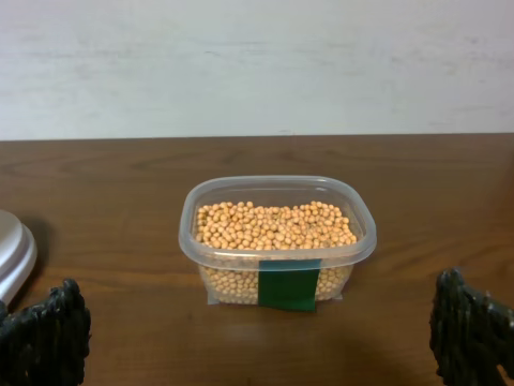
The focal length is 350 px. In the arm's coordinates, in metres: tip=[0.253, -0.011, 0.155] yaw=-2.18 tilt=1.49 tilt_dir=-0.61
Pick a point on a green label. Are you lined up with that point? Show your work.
Green label: at (287, 285)
Going straight down, the gripper lands: below the picture
Offset right in the picture ≈ 0.026 m
Offset up in the picture ≈ 0.134 m
Picture right, in the arm's axes = (cos(yaw), sin(yaw)) = (cos(-2.18), sin(-2.18)) = (-0.572, -0.820)
Picture up, in the arm's axes = (-sin(yaw), cos(yaw)) = (0.820, -0.572)
Move = offset right · picture right + offset up · picture up = 0.026 · (-0.572, -0.820) + 0.134 · (0.820, -0.572) = (0.095, -0.098) m
Goal = tip + move = (0.253, -0.011) + (0.095, -0.098) = (0.348, -0.109) m
Length of the move = √(0.095² + (-0.098)²) = 0.136 m
Lined up (within 0.02 m)? 0.136 ≥ 0.02, so no
